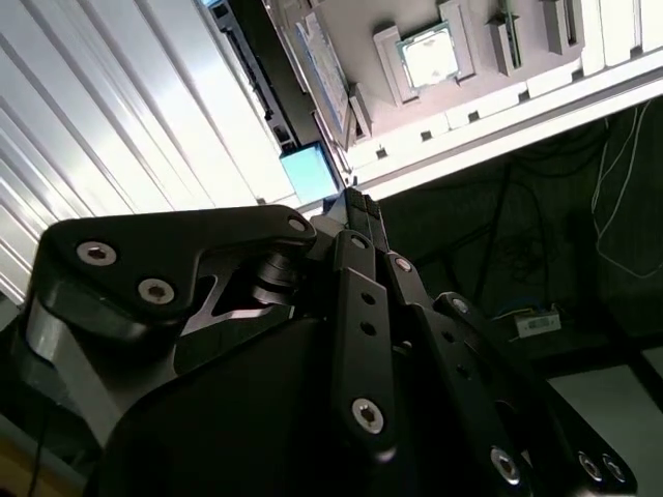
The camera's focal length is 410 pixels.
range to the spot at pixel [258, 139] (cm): 35.3
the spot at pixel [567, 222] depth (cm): 130.1
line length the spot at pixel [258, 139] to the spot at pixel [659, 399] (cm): 178.7
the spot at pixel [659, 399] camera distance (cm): 146.0
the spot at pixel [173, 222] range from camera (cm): 9.0
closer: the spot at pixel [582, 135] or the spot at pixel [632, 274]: spot at pixel [582, 135]
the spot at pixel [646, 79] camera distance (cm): 30.9
